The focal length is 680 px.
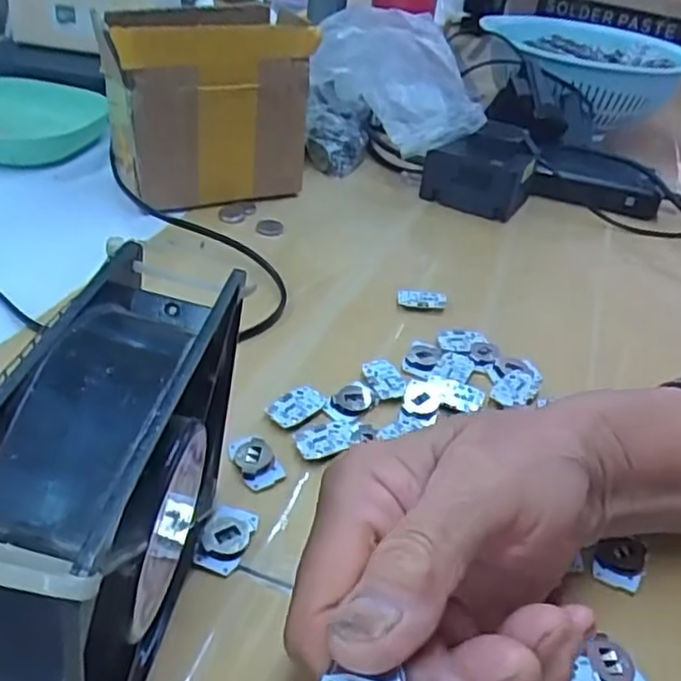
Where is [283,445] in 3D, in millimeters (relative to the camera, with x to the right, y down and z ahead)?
(-26, 48, 313)

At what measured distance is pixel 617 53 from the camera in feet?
2.444

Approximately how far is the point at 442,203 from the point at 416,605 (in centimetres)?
42.8

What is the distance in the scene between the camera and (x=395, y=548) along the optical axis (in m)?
0.180

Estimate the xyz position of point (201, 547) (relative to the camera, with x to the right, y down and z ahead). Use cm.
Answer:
(-5.3, 7.9, 26.3)

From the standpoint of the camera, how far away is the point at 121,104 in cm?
44.5

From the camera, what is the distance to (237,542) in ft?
0.870

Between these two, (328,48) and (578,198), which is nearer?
(328,48)

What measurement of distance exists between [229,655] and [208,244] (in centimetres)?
27.2

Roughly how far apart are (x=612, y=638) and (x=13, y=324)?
32.1 cm

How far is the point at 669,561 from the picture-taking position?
284mm

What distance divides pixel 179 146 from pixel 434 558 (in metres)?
0.370

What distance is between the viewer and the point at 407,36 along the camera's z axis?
1.772ft

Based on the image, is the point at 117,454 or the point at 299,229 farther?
the point at 299,229

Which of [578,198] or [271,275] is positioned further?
[578,198]

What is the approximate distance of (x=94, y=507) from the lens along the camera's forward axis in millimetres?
149

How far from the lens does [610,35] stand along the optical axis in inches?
31.01

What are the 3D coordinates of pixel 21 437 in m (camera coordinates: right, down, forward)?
(-0.071, 0.022, 0.151)

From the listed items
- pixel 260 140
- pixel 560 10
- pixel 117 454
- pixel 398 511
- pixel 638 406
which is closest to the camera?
pixel 117 454

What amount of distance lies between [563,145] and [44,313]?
0.469m

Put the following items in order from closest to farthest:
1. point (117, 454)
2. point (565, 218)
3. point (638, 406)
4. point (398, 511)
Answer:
point (117, 454)
point (398, 511)
point (638, 406)
point (565, 218)

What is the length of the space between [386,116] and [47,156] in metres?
0.271

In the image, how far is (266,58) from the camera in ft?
1.472
